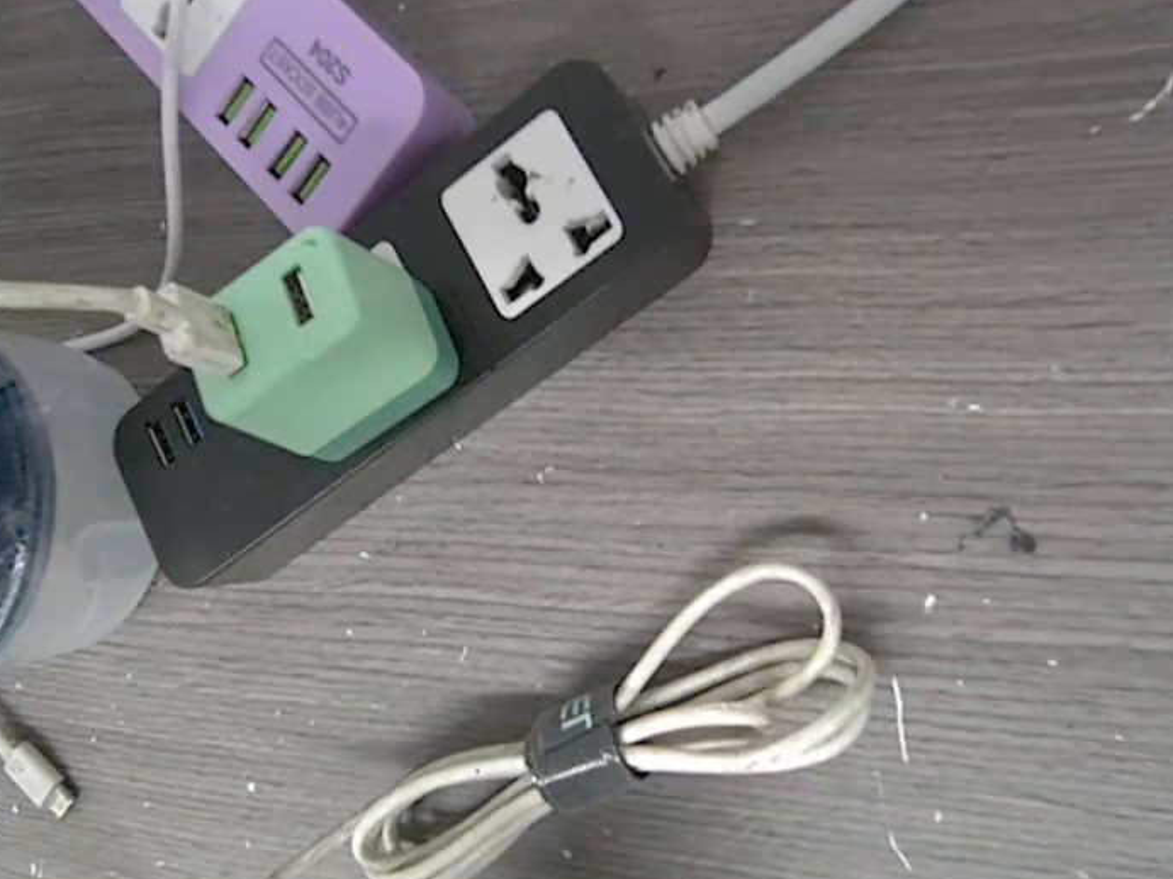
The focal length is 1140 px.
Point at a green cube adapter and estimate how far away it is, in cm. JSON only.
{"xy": [342, 330], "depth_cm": 21.7}
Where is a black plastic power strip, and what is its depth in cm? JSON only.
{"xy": [230, 499], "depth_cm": 25.5}
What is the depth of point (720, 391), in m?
0.274
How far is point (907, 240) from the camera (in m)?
0.260
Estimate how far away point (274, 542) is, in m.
0.261
